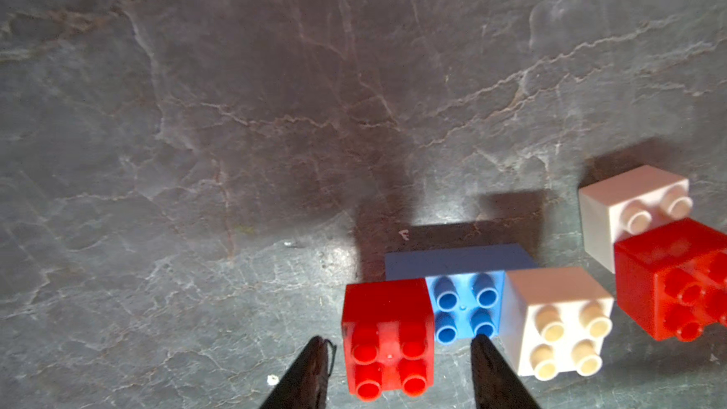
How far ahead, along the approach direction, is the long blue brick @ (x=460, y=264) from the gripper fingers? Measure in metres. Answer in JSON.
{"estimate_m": 0.032}
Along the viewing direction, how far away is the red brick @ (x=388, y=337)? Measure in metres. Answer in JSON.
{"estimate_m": 0.093}
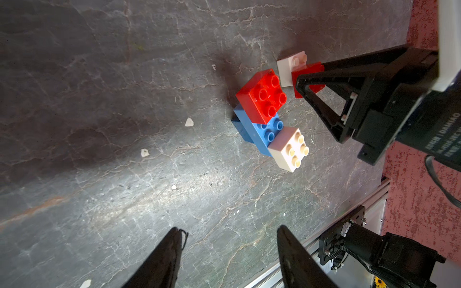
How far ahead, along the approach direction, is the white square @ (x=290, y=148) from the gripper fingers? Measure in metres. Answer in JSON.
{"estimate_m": 0.075}
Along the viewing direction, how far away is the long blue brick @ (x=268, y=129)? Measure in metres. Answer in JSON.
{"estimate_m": 0.168}
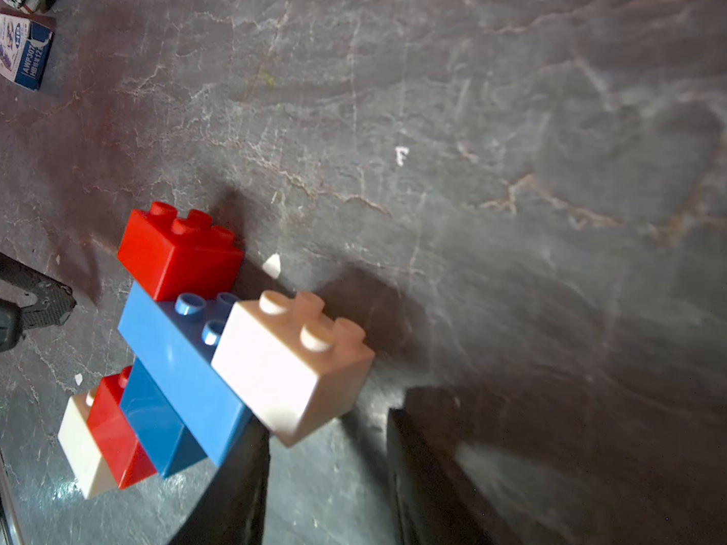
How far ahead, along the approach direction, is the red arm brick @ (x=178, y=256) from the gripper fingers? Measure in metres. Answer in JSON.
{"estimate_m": 0.036}
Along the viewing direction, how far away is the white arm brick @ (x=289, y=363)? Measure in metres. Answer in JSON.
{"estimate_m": 0.081}
